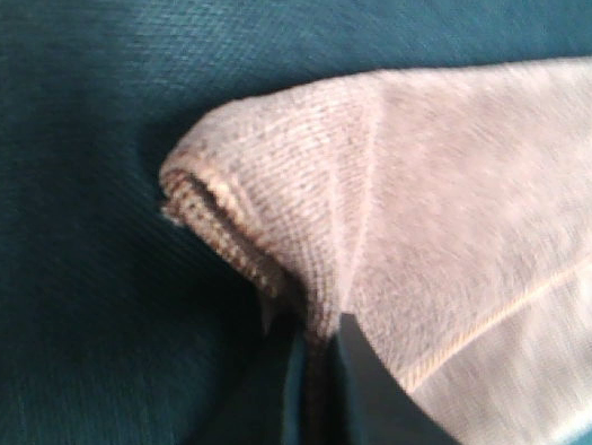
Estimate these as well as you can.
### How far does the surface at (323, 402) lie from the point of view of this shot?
10.7 centimetres

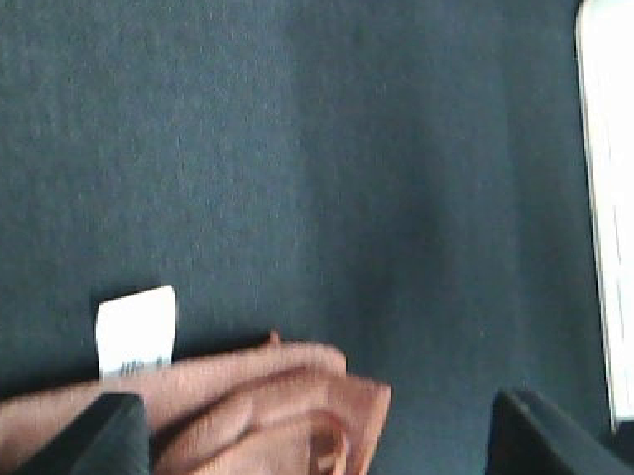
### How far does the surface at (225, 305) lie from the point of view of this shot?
28.4 centimetres

